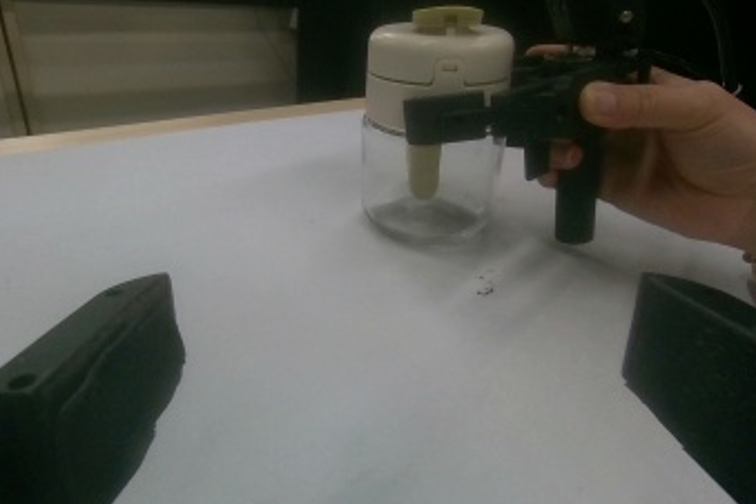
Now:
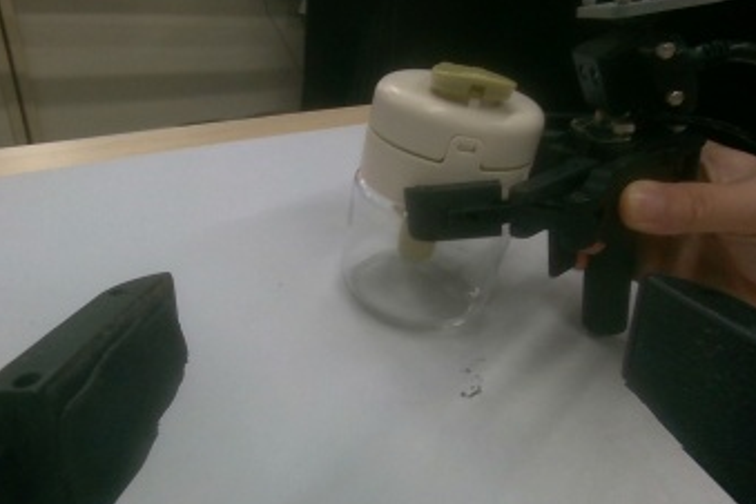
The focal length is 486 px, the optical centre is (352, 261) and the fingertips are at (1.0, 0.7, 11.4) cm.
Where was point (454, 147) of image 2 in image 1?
[440, 70]
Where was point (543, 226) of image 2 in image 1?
[519, 126]
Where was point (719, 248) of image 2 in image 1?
[664, 153]
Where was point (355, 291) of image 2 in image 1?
[375, 217]
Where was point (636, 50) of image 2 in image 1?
out of view
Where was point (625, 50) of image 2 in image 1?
out of view
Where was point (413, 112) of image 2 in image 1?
[402, 48]
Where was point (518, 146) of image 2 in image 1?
[494, 62]
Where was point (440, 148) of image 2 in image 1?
[428, 73]
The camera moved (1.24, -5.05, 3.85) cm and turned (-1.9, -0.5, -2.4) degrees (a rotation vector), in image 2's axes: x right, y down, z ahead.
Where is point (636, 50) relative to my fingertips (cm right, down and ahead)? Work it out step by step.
In image 1: out of view, so can't triangulate
Estimated depth: about 19.4 cm
Right of the camera: about 11.5 cm
Down from the camera: about -8.5 cm
Offset = (right, down, depth) - fingertips = (11.5, -8.5, 19.4) - (1.0, 0.7, 11.4) = (10.5, -9.2, 8.0) cm
Between the fingers? no
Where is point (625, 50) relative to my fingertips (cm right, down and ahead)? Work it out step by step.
In image 1: out of view, so can't triangulate
Estimated depth: about 19.5 cm
Right of the camera: about 11.1 cm
Down from the camera: about -8.6 cm
Offset = (right, down, depth) - fingertips = (11.1, -8.6, 19.5) - (1.0, 0.7, 11.4) = (10.1, -9.3, 8.1) cm
Between the fingers? no
